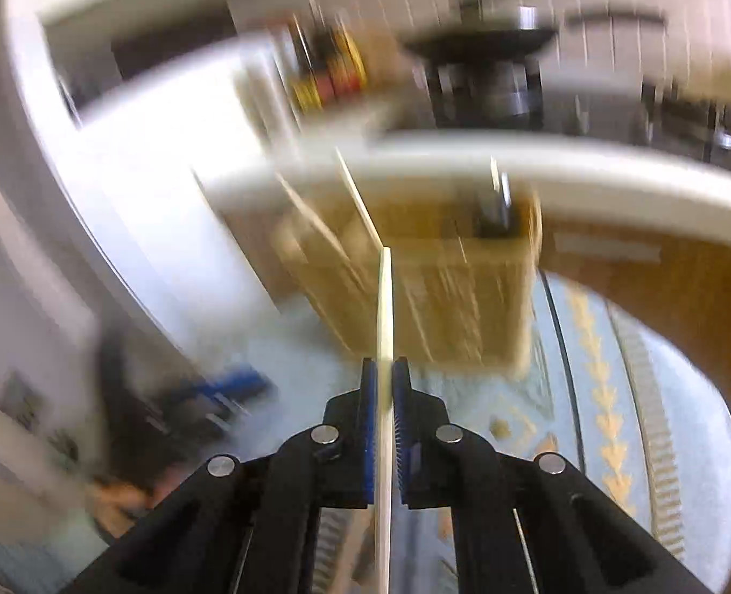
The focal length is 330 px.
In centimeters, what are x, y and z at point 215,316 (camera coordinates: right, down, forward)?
(-32.7, 4.4, 67.0)

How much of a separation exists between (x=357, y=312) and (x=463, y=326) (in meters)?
0.087

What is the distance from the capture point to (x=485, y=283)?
0.669 feet

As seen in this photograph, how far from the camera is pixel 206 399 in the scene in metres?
0.228

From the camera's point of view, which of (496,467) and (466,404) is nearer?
(496,467)

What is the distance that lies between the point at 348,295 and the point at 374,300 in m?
0.022

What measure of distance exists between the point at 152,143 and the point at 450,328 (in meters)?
0.591

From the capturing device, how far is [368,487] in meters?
0.074

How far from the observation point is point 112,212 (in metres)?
0.430

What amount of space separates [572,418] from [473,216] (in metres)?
0.179

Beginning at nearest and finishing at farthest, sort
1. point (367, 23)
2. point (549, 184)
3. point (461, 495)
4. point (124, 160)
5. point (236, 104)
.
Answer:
1. point (461, 495)
2. point (549, 184)
3. point (124, 160)
4. point (236, 104)
5. point (367, 23)

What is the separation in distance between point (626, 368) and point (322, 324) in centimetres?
31.8

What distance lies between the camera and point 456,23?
0.341m

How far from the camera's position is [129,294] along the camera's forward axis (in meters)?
0.503

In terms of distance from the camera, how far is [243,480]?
67 millimetres

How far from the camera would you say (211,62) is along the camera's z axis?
513 mm

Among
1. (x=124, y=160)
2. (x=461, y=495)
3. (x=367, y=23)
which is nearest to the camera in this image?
(x=461, y=495)

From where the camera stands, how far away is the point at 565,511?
47mm

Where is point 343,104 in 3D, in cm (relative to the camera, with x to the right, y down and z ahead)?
(-6.3, -48.7, 74.1)

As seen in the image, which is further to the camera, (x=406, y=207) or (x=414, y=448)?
(x=406, y=207)

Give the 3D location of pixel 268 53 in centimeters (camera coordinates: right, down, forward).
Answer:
(-21.0, -50.1, 53.0)

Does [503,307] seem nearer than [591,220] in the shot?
Yes

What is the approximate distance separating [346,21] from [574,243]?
0.823 meters
